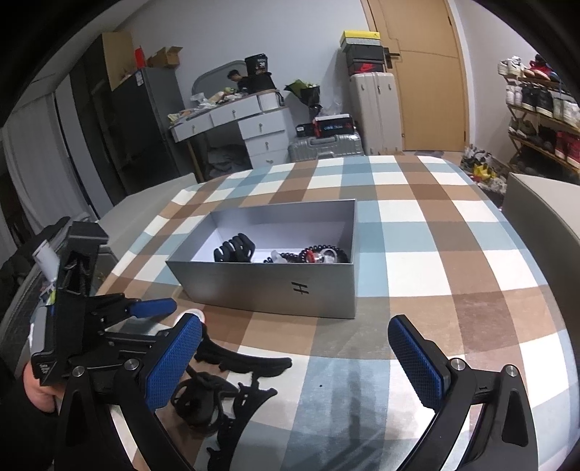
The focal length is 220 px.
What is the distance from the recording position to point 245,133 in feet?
4.895

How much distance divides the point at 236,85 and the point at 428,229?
206.9cm

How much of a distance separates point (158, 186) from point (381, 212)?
675 mm

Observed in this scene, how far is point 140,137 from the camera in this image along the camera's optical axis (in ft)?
4.889

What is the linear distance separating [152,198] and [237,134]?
1669 millimetres

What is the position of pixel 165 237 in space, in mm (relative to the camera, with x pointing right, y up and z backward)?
(-267, 29, -400)

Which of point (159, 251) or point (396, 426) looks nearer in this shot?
point (396, 426)

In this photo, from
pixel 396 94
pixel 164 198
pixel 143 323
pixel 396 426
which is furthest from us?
pixel 396 94

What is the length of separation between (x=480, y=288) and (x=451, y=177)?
0.961ft

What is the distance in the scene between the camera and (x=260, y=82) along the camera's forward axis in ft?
4.181

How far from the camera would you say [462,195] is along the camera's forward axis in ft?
0.974

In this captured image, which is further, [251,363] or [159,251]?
[159,251]

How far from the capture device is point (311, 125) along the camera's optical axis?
1.343 meters

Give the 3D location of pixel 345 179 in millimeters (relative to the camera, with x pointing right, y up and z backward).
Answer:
(98, 143, -419)

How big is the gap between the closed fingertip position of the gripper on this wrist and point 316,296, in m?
0.047

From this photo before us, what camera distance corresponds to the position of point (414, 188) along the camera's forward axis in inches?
13.41

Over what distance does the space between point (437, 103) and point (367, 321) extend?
229.2 cm

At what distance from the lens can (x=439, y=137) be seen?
5.407 feet

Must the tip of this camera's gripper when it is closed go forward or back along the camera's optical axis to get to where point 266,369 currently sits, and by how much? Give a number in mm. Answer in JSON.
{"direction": "forward", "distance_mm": 29}

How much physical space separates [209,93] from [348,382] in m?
2.307

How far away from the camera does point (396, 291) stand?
195 millimetres

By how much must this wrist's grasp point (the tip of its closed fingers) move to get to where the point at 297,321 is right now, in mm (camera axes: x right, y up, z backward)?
(0, -27, -66)

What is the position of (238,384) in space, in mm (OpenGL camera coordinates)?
(-47, -109, -154)

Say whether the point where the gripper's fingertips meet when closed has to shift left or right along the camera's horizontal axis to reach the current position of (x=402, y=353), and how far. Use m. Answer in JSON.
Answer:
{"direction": "right", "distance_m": 0.048}

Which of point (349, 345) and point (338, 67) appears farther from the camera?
point (338, 67)

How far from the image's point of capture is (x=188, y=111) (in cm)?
152.6

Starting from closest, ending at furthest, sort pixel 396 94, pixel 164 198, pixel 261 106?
pixel 164 198 → pixel 396 94 → pixel 261 106
